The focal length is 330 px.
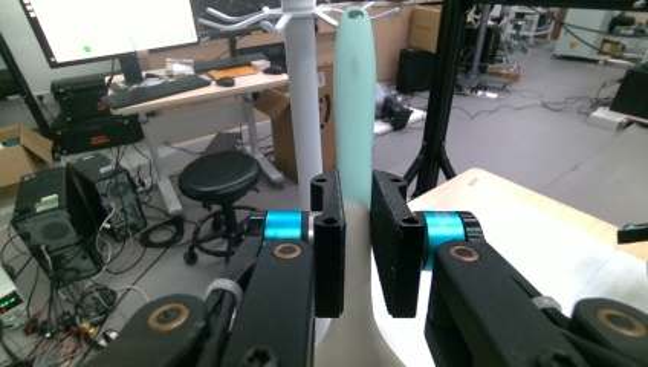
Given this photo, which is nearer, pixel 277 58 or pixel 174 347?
pixel 174 347

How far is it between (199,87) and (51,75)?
4.838 ft

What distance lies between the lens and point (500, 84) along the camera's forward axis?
3.68 m

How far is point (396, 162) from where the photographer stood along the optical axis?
2.23 meters

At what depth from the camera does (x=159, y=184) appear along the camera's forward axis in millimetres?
1855

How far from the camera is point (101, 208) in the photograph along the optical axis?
4.743ft

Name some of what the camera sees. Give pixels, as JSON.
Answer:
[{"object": "mint-green shoehorn", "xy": [355, 98]}, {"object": "white stand", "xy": [304, 98]}]

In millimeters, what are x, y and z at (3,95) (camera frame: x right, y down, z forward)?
(-2006, -552, 2066)

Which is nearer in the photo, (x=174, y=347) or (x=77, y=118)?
(x=174, y=347)

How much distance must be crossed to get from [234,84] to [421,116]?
1.81 m

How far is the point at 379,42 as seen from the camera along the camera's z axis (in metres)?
3.17

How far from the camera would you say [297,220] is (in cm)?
8.7

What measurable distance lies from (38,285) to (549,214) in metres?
1.78

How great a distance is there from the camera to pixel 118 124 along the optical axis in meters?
2.34

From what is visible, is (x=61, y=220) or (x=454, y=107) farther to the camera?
(x=454, y=107)

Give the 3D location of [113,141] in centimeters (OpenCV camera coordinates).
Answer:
(-151.8, -30.5, 237.8)

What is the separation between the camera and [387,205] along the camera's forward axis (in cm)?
8.7

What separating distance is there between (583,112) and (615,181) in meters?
1.29
